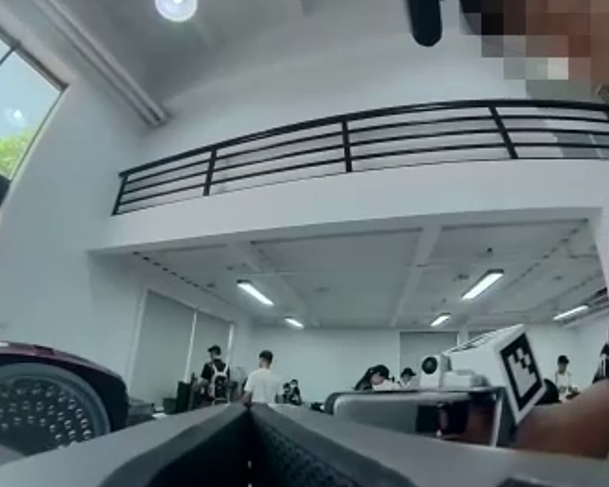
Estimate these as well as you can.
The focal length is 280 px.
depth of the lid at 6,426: 0.5ft.
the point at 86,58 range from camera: 9.2ft.
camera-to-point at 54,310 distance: 7.7ft.
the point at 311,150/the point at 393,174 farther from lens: The point at 311,150.
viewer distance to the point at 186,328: 16.1ft.
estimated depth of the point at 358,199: 7.7ft.
